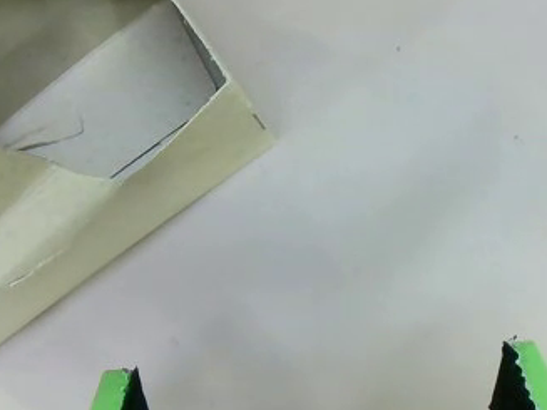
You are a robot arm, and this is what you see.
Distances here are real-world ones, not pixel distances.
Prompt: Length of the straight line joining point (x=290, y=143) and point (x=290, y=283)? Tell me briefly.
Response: Looks like 2.2 inches.

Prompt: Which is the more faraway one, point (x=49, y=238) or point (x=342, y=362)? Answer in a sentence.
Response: Point (x=342, y=362) is more distant.

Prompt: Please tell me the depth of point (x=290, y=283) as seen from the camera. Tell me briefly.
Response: About 9.4 inches.

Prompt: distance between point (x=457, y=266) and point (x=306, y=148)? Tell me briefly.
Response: Roughly 3.0 inches.

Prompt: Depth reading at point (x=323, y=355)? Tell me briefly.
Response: 9.2 inches.

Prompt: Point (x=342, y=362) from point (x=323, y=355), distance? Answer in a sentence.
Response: It comes to 0.3 inches.

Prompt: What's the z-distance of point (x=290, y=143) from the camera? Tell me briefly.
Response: Roughly 9.5 inches from the viewpoint.

